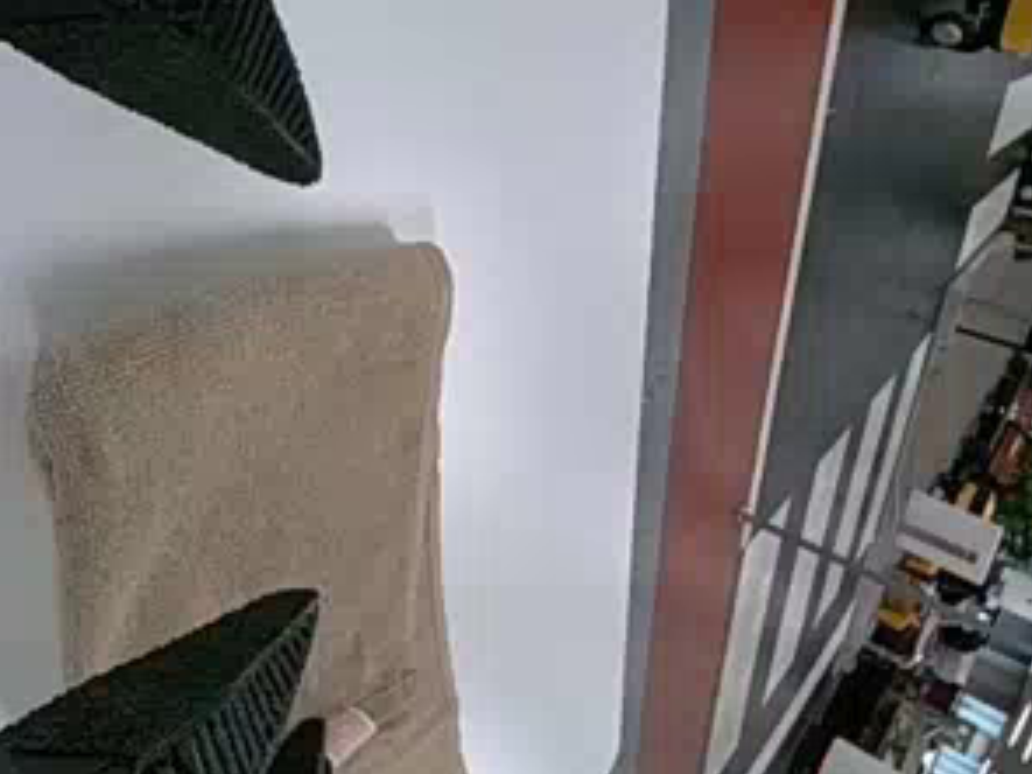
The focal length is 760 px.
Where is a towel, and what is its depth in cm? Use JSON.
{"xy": [236, 415], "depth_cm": 31.0}
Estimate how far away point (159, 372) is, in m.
0.282
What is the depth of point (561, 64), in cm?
40.6
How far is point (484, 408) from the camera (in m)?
0.449
